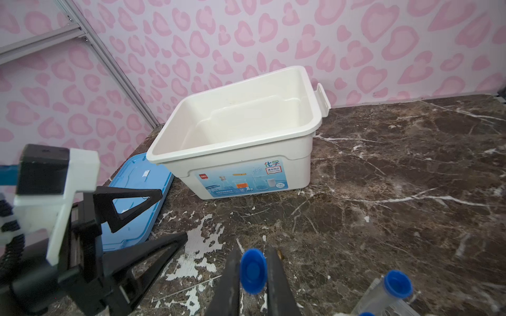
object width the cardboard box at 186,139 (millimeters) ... no cardboard box in this image
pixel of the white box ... 232,144
